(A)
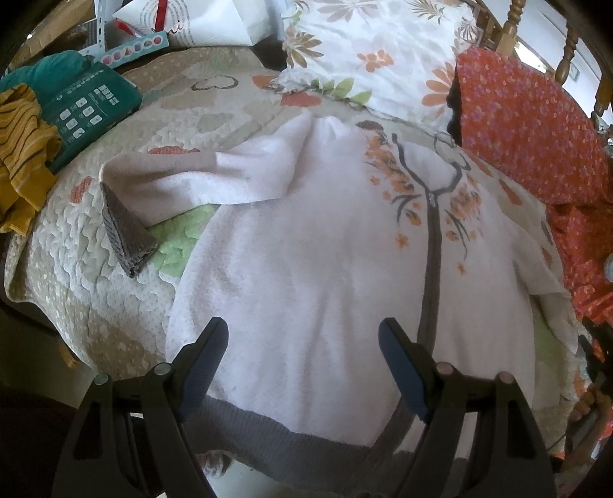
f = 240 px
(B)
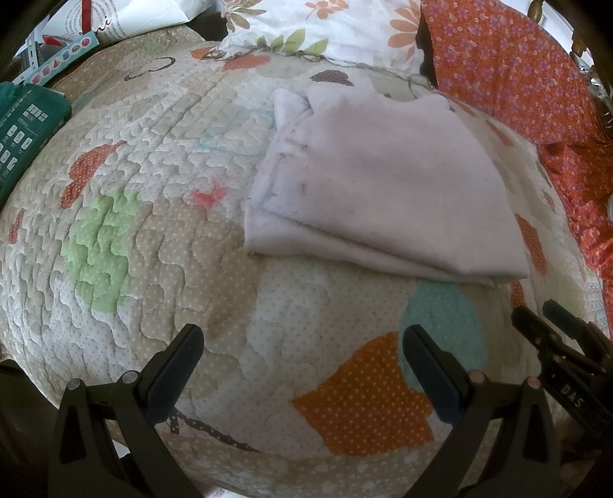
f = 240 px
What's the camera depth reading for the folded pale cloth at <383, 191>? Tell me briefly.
Looks like 0.137 meters.

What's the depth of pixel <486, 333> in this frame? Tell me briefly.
Estimated at 0.135 meters.

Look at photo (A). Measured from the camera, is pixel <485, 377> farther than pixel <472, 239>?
no

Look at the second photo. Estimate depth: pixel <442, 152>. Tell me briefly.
The camera is 0.158 meters from pixel <442, 152>.

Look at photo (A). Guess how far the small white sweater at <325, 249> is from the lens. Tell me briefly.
The small white sweater at <325, 249> sits about 0.220 meters away.

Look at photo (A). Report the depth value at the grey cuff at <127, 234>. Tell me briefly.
Roughly 0.146 meters.

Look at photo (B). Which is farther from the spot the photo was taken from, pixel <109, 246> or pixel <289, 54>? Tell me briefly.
That's pixel <289, 54>.

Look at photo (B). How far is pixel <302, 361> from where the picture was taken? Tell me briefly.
About 0.121 meters.

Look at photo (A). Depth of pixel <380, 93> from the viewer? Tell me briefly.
About 0.396 meters.

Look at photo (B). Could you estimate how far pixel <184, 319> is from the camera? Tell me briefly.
Close to 0.120 meters.

